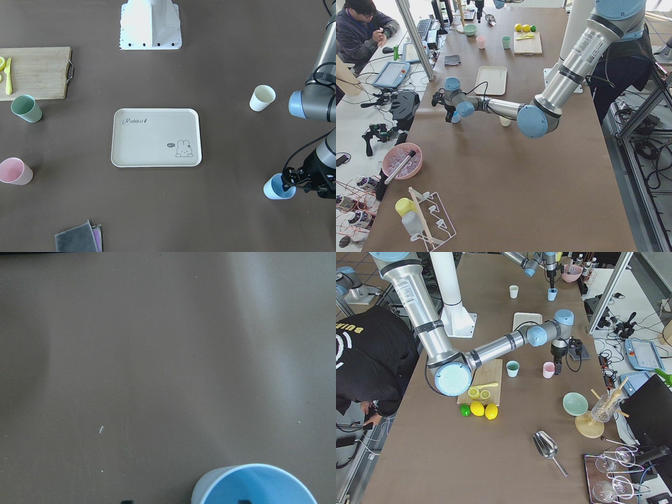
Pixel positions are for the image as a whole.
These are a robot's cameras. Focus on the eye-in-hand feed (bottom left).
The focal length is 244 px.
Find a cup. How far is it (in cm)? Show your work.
Pixel: (256, 485)
Opposite edges: (196, 483), (303, 483)
Apparent span = 303 - 196 = 107 px
Real span ≈ 9.8 cm
Distance = focal length × real span / apparent span = 244 × 9.8 / 107 = 22.3 cm
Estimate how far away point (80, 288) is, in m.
0.267
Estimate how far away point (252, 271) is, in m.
0.286
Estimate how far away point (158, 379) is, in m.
0.245
